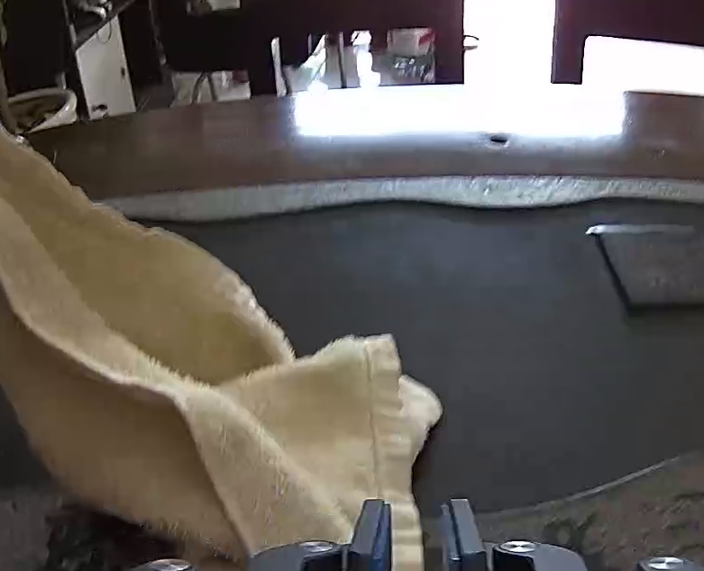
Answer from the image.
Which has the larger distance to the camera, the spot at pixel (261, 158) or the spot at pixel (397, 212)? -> spot at pixel (261, 158)
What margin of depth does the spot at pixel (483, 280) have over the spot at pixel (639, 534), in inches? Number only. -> 6.6
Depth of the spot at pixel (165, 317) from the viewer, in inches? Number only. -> 12.2
